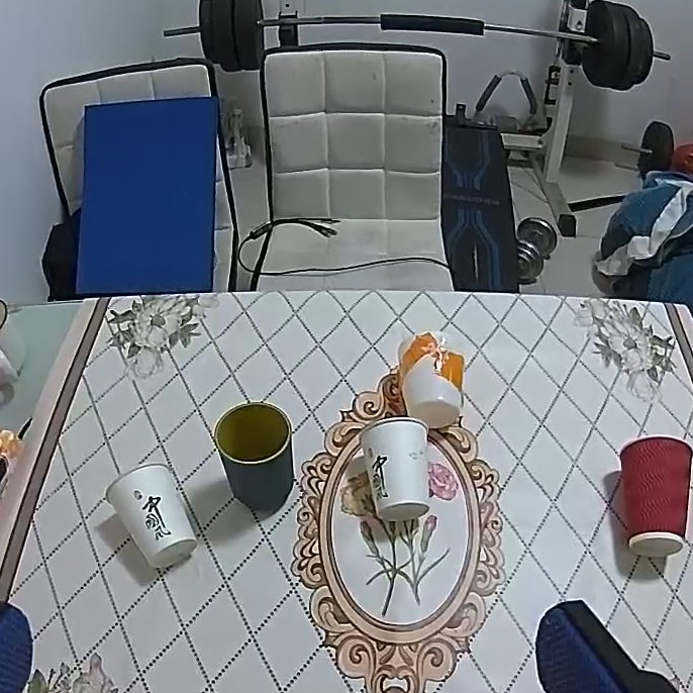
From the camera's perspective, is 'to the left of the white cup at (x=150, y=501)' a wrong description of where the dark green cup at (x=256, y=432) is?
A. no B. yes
B.
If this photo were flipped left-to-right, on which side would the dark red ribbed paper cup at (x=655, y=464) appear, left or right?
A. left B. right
A.
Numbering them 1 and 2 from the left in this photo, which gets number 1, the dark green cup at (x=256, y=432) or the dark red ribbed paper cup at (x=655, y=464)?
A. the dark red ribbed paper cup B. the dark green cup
B.
